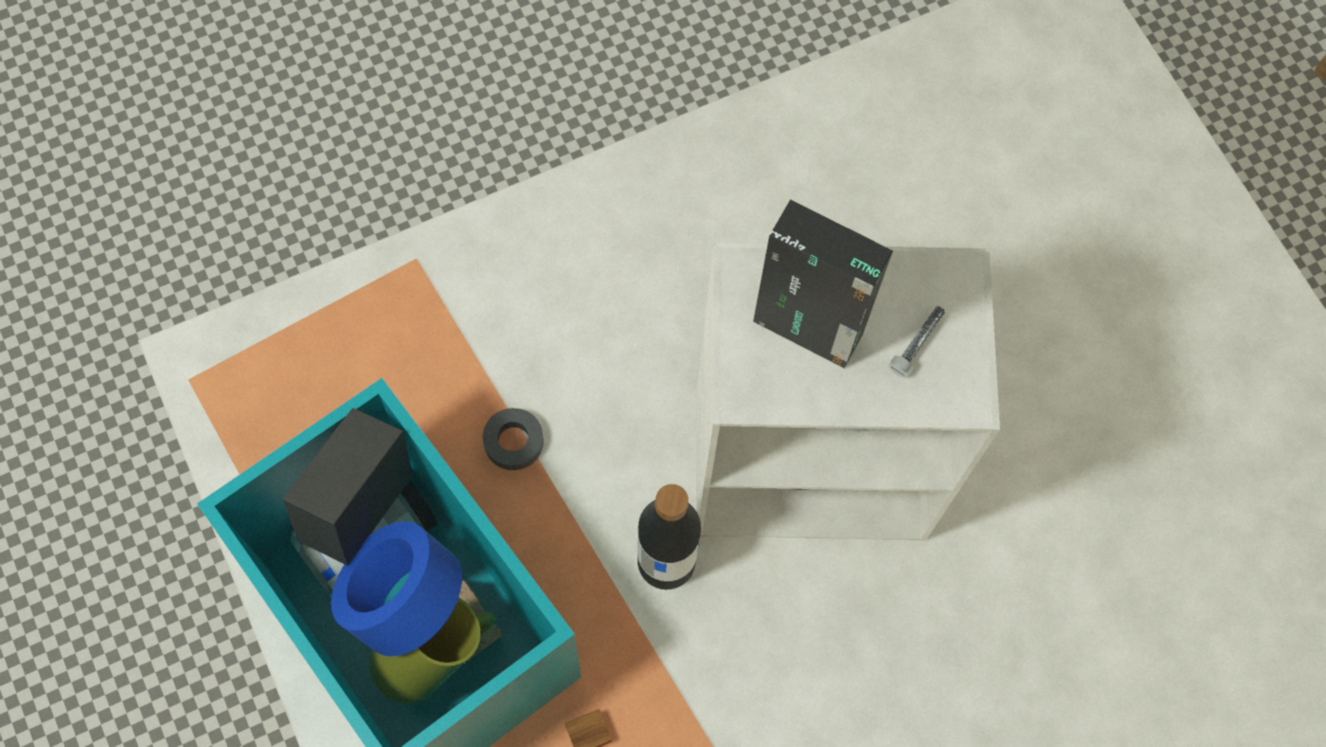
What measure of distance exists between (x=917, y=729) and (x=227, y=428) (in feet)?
2.545

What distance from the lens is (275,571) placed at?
169.4 cm

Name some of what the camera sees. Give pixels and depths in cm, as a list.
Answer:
- block [349, 486]: 147.1 cm
- mug [426, 673]: 150.6 cm

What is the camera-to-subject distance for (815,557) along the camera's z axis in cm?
171.6

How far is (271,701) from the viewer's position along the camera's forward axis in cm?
226.6

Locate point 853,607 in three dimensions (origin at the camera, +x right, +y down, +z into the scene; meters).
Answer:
(0.195, 0.238, 1.699)

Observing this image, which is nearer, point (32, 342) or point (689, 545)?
point (689, 545)

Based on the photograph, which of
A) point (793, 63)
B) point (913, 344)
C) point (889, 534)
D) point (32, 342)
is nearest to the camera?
point (913, 344)

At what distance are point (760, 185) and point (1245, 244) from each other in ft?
1.783

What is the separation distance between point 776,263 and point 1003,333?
1.962 ft

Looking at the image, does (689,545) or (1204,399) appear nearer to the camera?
(689,545)

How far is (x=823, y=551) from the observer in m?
1.719

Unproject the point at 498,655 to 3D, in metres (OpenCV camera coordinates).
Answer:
(-0.165, 0.283, 1.669)

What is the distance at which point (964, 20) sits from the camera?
6.368ft

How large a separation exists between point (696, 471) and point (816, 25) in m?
1.143

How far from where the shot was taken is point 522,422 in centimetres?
173.7

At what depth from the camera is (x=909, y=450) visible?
1.561 m

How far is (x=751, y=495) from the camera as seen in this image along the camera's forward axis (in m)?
1.732
